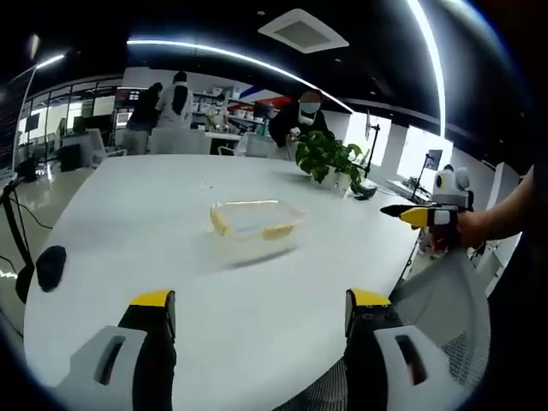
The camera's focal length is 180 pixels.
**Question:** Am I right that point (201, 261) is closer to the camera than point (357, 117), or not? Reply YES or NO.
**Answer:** YES.

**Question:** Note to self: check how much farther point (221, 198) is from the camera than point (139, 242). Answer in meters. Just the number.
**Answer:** 0.26

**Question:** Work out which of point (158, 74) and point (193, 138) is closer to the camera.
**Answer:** point (193, 138)

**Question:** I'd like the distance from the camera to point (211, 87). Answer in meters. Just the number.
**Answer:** 4.53

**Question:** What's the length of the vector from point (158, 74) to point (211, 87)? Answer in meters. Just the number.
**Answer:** 1.79

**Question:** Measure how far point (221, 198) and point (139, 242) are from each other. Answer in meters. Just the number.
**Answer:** 0.30

